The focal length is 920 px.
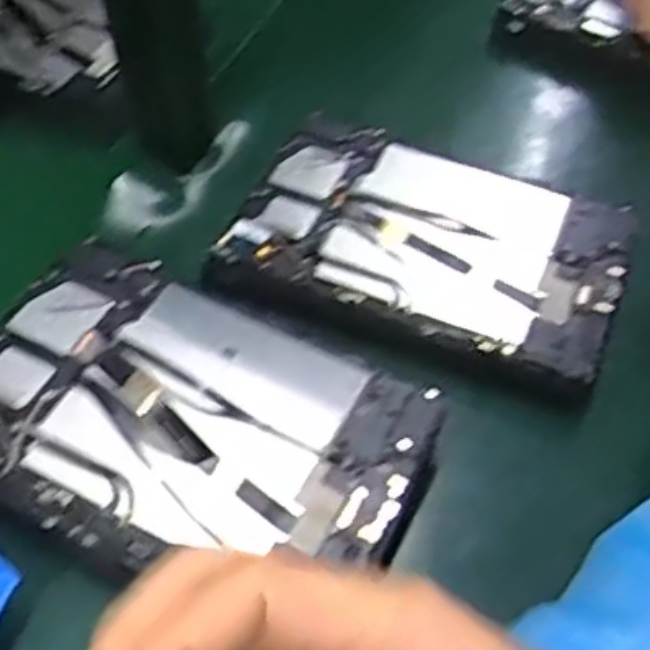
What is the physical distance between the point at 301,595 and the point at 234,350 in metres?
0.291

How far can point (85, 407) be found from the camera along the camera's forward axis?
47.5cm

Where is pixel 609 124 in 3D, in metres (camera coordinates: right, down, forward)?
(0.221, -0.155, 0.702)

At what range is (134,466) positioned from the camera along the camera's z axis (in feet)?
1.512

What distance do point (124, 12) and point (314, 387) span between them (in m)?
0.251

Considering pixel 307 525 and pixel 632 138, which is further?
pixel 632 138

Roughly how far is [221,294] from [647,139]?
0.346m

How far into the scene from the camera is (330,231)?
58.0cm

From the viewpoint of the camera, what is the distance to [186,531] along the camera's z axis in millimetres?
443

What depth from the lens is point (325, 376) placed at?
0.494 meters

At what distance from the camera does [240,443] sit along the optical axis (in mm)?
470

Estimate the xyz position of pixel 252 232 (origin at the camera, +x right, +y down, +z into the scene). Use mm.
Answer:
(-45, -58, 574)

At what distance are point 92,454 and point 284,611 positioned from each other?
0.269 meters

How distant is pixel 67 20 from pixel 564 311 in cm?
44.4

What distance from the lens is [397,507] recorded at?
0.448 m

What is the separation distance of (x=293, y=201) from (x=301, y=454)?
19.5 centimetres

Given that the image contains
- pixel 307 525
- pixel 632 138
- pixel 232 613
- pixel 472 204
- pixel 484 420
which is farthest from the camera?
pixel 632 138

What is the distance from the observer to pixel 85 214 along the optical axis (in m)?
0.632

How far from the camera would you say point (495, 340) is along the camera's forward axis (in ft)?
1.742

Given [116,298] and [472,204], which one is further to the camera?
[472,204]

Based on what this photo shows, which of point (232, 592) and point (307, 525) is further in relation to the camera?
point (307, 525)

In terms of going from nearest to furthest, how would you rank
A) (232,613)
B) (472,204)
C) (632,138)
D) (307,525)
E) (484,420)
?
(232,613)
(307,525)
(484,420)
(472,204)
(632,138)

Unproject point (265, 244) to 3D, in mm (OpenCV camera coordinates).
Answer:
(-37, -50, 569)
